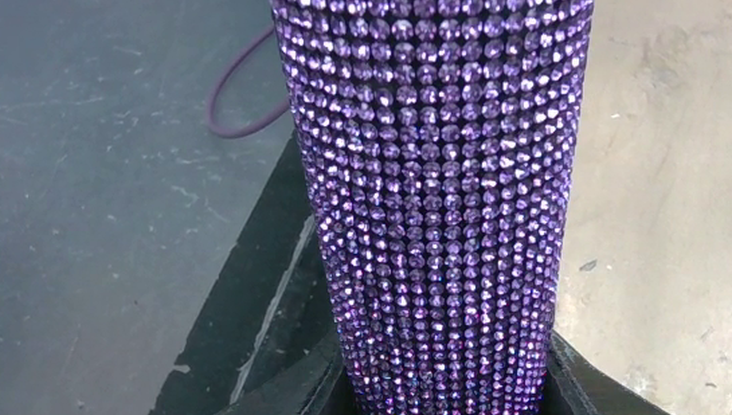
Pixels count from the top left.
Seen from the camera, the point at 657,282 lies at a depth of 0.383 m.
The distance from the camera to the point at 120,22 comes out to 0.601 m.
Looking through the camera, the point at 367,414 is about 0.101 m away.
In camera coordinates, the point at 366,226 has a depth of 0.077 m.
Looking through the camera, the point at 572,399 is about 0.086 m away.
Compared with the point at 473,270, the point at 673,141 is farther from the lens by 0.370 m.
As the crow flies, the point at 572,399 to the point at 366,226 is 0.043 m.
In the real scene, the point at 367,414 and the point at 473,270 are separated by 0.039 m, point to point.
